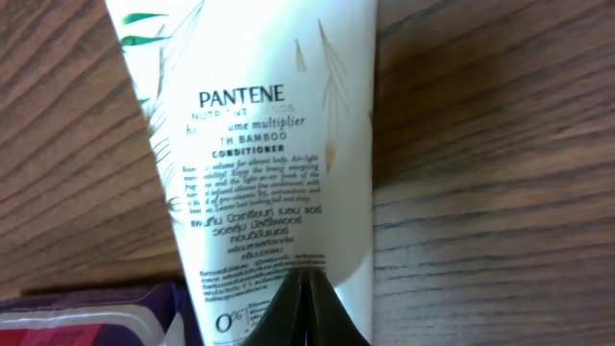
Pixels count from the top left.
[request] Which is at a greater distance from the camera, the surface at (x=53, y=142) or the surface at (x=312, y=135)?
[1] the surface at (x=53, y=142)
[2] the surface at (x=312, y=135)
[reply] [1] the surface at (x=53, y=142)
[request] Looking from the camera, how much further away is the surface at (x=150, y=213) than the surface at (x=254, y=136)?
[1] 193 mm
[2] 50 mm
[3] 98 mm
[reply] [2] 50 mm
[request] Can you tell how far the surface at (x=516, y=215) is from the camera?
[1] 196 mm
[2] 382 mm
[3] 101 mm
[reply] [3] 101 mm
[request] Could you work out the distance between the surface at (x=516, y=215) and the surface at (x=53, y=142)?
[1] 49 mm
[2] 94 mm
[3] 181 mm
[4] 25 mm
[reply] [3] 181 mm
[request] distance from camera to the surface at (x=146, y=17)?
[1] 79 mm
[2] 159 mm
[reply] [1] 79 mm
[request] Say the depth of the surface at (x=86, y=238).
[1] 148 mm
[2] 519 mm
[3] 342 mm
[4] 225 mm
[reply] [1] 148 mm
